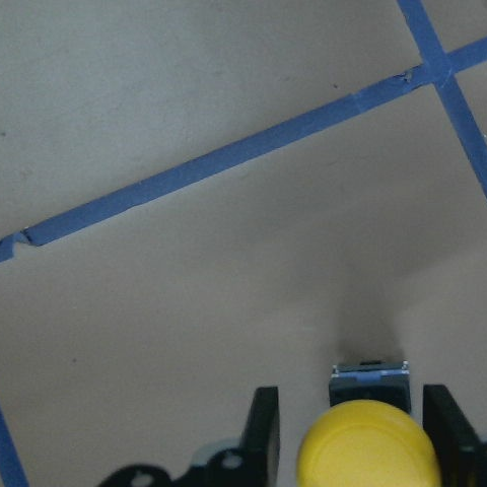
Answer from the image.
The left/right displacement of the yellow cap at (368, 448) relative to the tool tip is 0.3 centimetres right.
The camera's distance to the yellow cap at (368, 448) comes out to 12.6 centimetres.
